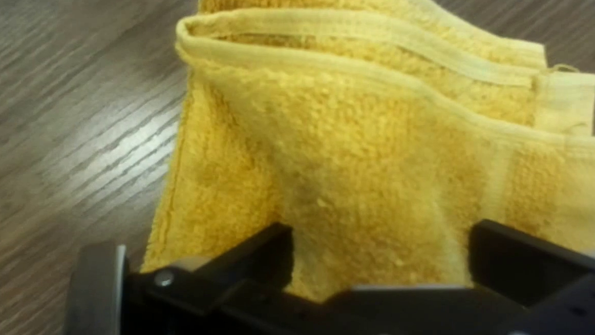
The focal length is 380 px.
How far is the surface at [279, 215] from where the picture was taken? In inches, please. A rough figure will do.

The depth of the surface at [279, 215] is 5 inches.

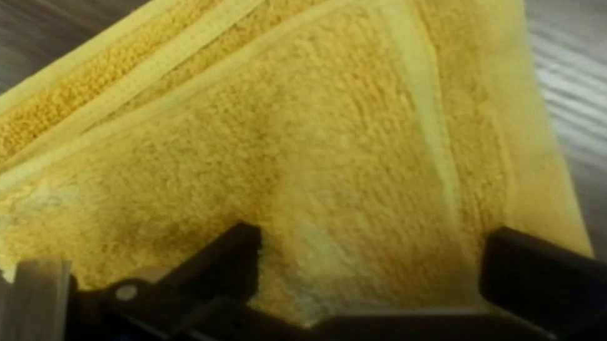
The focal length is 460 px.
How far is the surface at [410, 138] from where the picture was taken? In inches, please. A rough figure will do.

The depth of the surface at [410, 138] is 5 inches.

